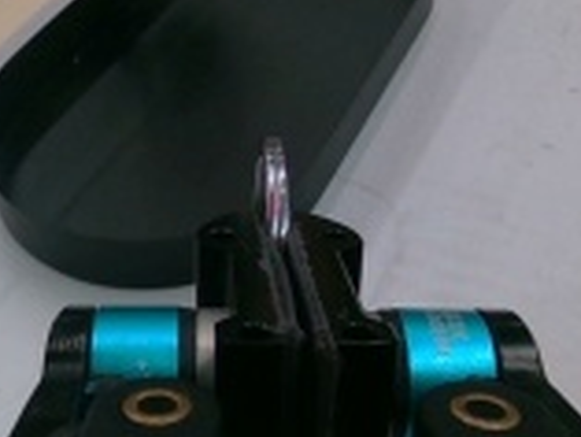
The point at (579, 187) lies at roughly 351 millimeters from the camera.
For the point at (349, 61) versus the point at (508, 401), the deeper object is the point at (349, 61).
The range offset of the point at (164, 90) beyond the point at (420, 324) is 315 millimeters.
